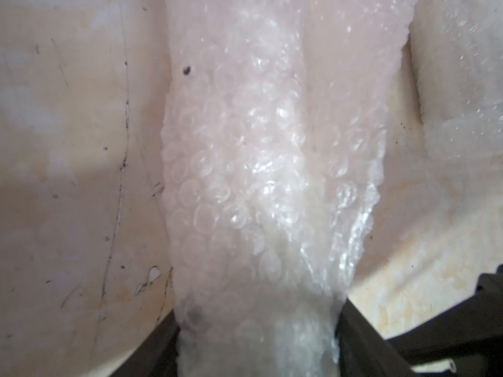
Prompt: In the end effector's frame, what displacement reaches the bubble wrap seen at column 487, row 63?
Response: right 18.9 cm, then up 9.4 cm, then forward 14.0 cm

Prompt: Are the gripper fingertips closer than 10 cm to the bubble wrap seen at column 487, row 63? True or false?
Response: false

